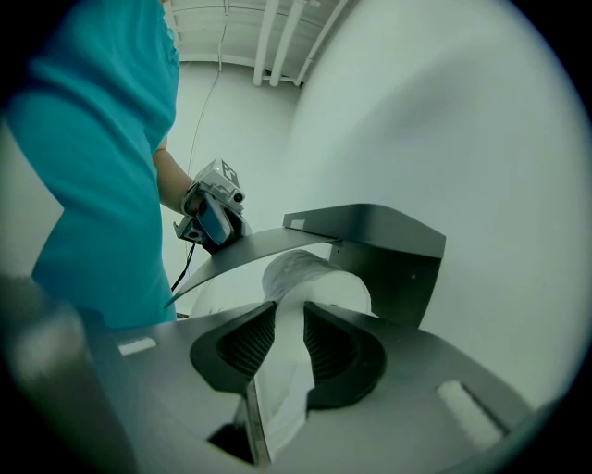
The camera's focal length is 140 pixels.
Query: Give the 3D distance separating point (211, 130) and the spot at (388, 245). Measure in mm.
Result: 1515mm
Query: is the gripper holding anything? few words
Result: Nothing clearly gripped
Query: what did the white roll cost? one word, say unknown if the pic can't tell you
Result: Unknown
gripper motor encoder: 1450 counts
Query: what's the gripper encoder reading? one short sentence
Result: The gripper motor encoder reads 1450 counts.
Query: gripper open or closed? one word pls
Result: Open
